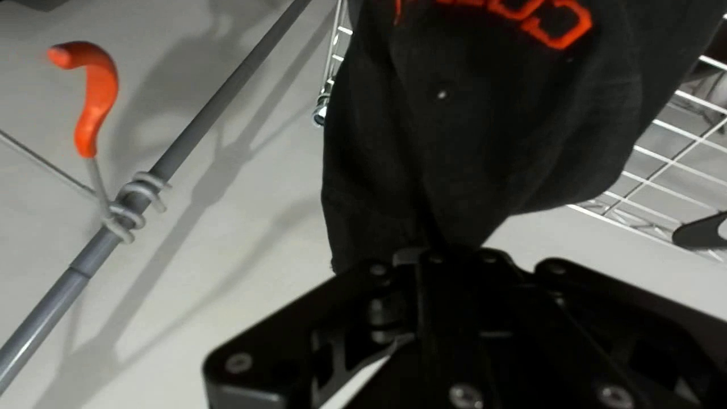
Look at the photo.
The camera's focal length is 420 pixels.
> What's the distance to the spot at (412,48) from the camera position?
13.1 centimeters.
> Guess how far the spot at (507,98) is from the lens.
12.8 centimeters.
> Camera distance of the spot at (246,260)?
69.0 centimeters.
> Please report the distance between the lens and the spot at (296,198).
77.8 centimeters.
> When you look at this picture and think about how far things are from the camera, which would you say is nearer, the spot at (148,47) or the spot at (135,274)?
The spot at (135,274).
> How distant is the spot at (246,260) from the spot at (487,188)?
61.0 centimeters.
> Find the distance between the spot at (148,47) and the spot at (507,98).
114.7 centimeters.
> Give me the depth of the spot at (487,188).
13.6 centimeters.
